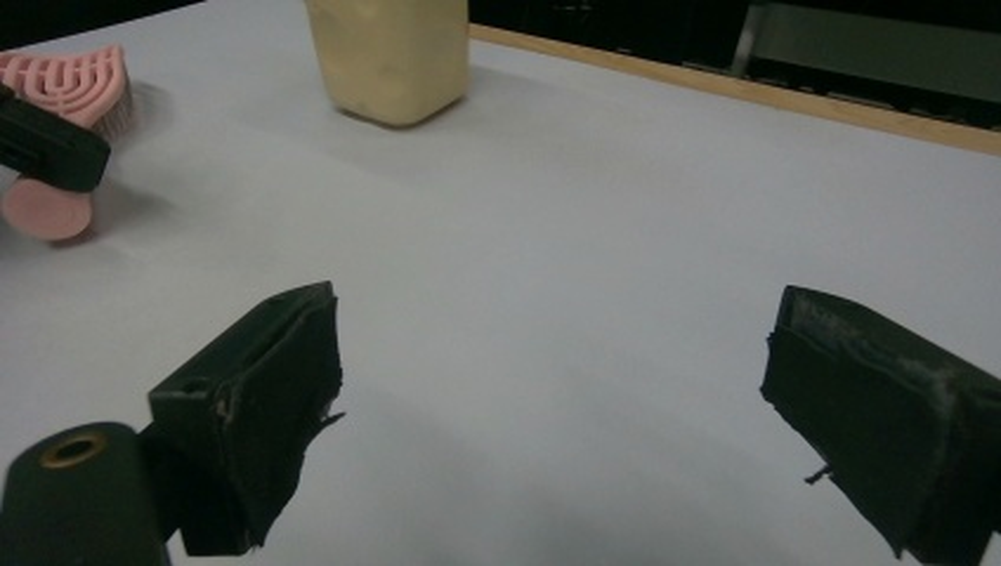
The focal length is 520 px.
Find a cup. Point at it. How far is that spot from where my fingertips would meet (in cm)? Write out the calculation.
Where the fingertips would meet: at (540, 312), depth: about 11.2 cm
Cup: at (390, 55), depth: about 30.6 cm
Ahead = object depth - fingertip depth = 30.6 - 11.2 = 19.4 cm
Right of the fingertips: about -7.4 cm
Down from the fingertips: about -14.2 cm
Distance = sqrt(ahead^2 + right^2 + down^2) = sqrt(19.4^2 + (-7.4)^2 + (-14.2)^2) = 25.2 cm
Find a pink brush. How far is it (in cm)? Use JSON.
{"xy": [64, 74], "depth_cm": 33.0}
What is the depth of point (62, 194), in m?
0.236
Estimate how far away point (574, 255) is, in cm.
24.8
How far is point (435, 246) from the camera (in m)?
0.253
